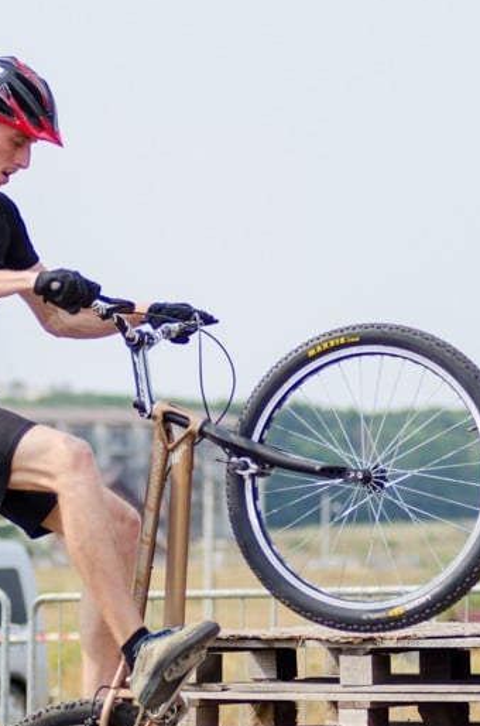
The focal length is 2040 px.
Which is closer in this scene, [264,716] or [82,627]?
[82,627]

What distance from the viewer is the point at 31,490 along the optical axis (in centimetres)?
596

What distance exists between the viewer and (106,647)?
6.17m

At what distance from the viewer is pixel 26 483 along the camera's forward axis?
5905 mm

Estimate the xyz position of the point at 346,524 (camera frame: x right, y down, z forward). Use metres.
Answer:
(0.35, 0.52, 6.61)

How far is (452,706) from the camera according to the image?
7271mm

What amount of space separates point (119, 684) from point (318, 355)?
1.18 m

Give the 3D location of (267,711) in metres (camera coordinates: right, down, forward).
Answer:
(0.10, 1.28, 7.48)

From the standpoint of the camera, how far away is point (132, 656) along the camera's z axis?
5.85 meters

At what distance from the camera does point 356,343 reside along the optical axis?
6219 mm

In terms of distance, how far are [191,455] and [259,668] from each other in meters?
1.59

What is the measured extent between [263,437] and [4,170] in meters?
1.15

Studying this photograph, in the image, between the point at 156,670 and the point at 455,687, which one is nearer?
the point at 156,670

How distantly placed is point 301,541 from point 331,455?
42 cm

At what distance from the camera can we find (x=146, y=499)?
6.07m

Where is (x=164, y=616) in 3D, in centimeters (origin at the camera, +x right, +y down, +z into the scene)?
(-23, 76, 609)

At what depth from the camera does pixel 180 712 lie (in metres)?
5.87

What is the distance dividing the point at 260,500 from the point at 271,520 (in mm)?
107

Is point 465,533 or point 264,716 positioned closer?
point 465,533

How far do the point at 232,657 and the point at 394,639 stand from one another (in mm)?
13353

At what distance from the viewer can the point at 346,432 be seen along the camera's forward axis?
6248 mm
